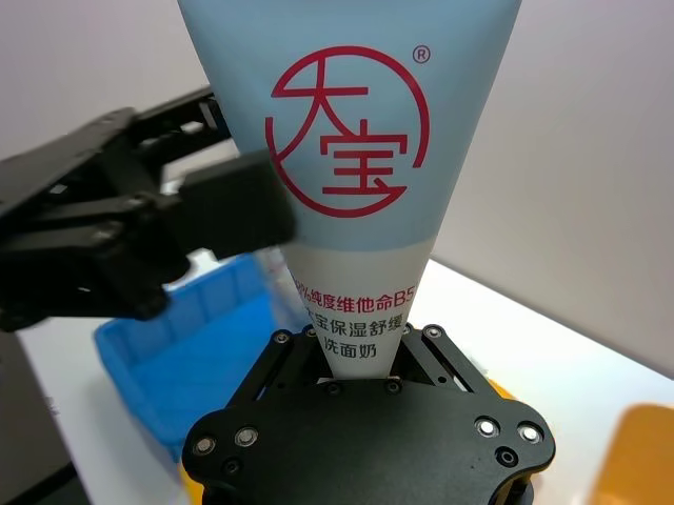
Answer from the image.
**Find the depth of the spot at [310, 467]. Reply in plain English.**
From the viewpoint of this photo, the spot at [310, 467] is 106 mm away.

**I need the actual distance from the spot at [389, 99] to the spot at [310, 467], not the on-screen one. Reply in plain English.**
Between the spot at [389, 99] and the spot at [310, 467], the distance is 92 mm.

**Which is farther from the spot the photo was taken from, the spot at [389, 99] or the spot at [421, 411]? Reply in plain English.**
Between the spot at [389, 99] and the spot at [421, 411], the more distant from the lens is the spot at [421, 411].

